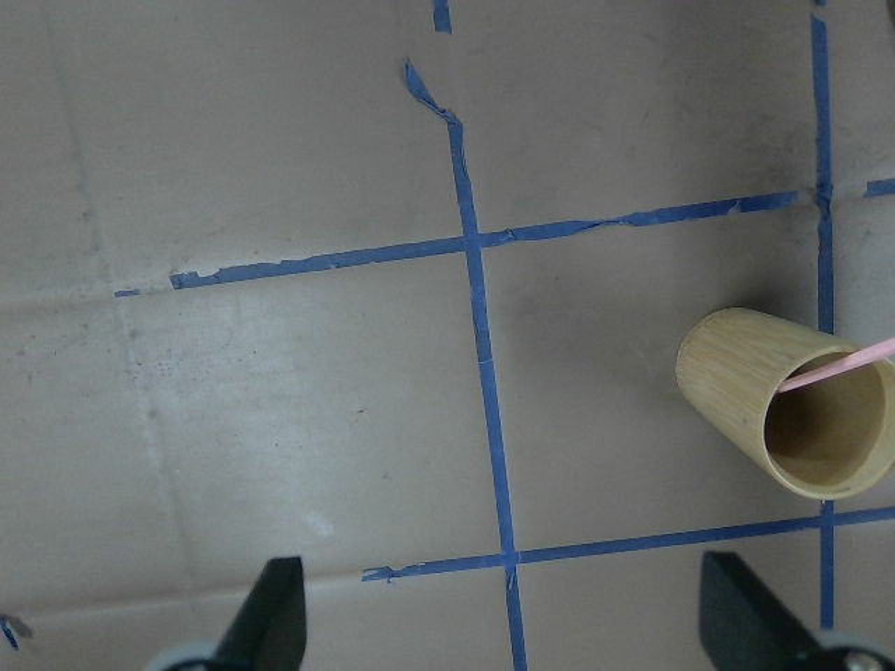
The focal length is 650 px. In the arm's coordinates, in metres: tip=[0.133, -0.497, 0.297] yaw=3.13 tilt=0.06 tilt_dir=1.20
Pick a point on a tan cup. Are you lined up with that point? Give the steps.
Tan cup: at (741, 385)
Spot straight below the gripper: (477, 356)
Error right in the picture ≈ 0.145 m
Error up in the picture ≈ 0.000 m
Picture right, in the arm's axes = (cos(yaw), sin(yaw)) = (cos(3.13), sin(3.13)) = (-1.000, 0.012)
Picture up, in the arm's axes = (-sin(yaw), cos(yaw)) = (-0.012, -1.000)
Move = error right × picture right + error up × picture up = 0.145 × (-1.000, 0.012) + 0.000 × (-0.012, -1.000) = (-0.145, 0.002) m
New position = tip + move = (0.133, -0.497) + (-0.145, 0.002) = (-0.012, -0.495) m
Distance to move = √((-0.145)² + 0.002²) = 0.145 m
Lined up (within 0.02 m)? 0.145 ≥ 0.02, so no
